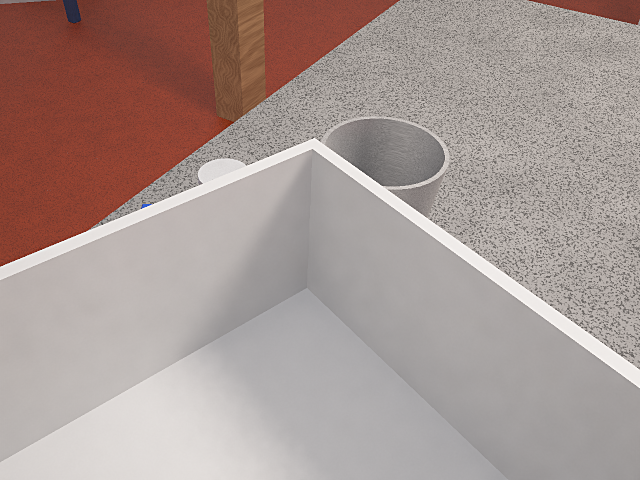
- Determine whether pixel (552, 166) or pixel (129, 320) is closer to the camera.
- Pixel (129, 320) is closer to the camera.
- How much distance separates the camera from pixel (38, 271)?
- 25.4 cm from the camera.
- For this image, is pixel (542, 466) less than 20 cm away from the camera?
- No
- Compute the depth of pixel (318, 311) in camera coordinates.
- Looks like 39.0 cm.
